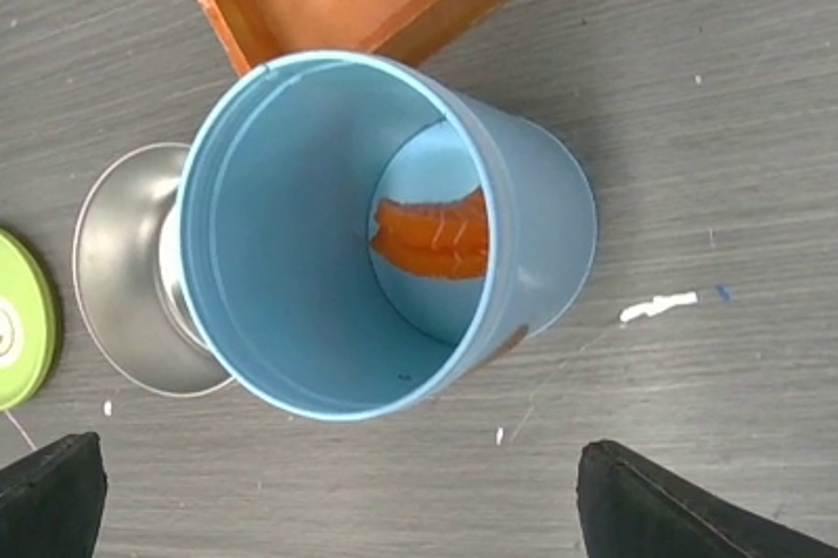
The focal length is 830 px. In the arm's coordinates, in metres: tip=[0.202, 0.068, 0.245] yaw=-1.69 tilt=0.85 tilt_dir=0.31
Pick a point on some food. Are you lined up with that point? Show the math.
Food: at (428, 240)
Spot straight below the gripper: (576, 335)
Gap right in the image ≈ -0.059 m
Gap up in the image ≈ 0.041 m
Image right, in the arm's axes = (cos(yaw), sin(yaw)) = (cos(-1.69), sin(-1.69)) = (-0.119, -0.993)
Image up, in the arm's axes = (-sin(yaw), cos(yaw)) = (0.993, -0.119)
Move = gap right · image right + gap up · image up = -0.059 · (-0.119, -0.993) + 0.041 · (0.993, -0.119) = (0.048, 0.054) m
Target = tip + move = (0.202, 0.068) + (0.048, 0.054) = (0.250, 0.122) m
Length of the move = √(0.048² + 0.054²) = 0.072 m
Lined up (within 0.02 m)? 0.072 ≥ 0.02, so no
